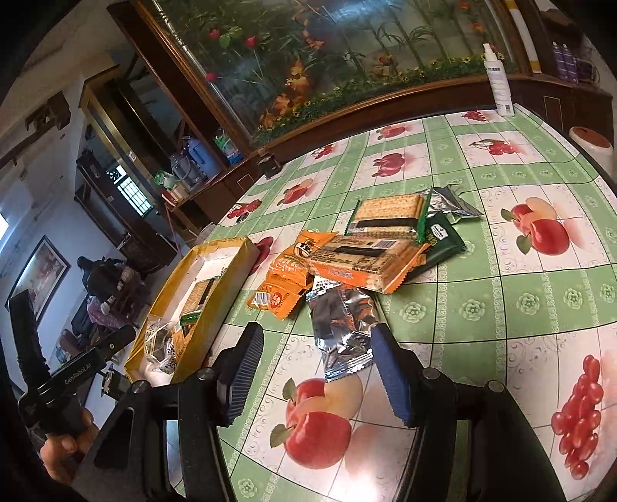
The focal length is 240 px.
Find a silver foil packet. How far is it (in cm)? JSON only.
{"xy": [343, 312], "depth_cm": 19.6}
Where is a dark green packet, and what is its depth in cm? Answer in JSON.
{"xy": [440, 232], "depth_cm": 19.9}
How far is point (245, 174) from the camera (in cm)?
150.1
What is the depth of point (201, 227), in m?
2.130
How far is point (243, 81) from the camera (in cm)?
108.3
